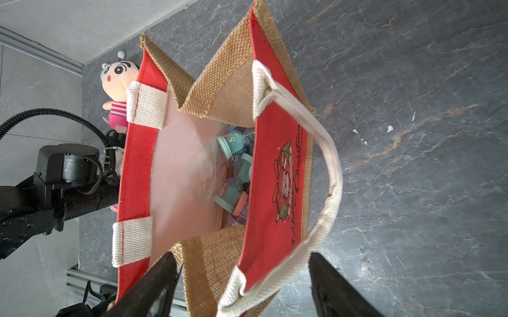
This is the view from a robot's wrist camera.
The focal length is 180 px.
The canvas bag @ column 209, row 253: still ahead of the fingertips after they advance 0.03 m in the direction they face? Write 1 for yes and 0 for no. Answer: 1
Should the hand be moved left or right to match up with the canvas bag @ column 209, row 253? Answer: Left
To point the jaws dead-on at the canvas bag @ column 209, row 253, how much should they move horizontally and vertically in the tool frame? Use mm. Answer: 36 mm left; 64 mm down
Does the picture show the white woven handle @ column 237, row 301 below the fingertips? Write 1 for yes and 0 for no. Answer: 1
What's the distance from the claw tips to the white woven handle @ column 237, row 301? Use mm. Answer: 33 mm
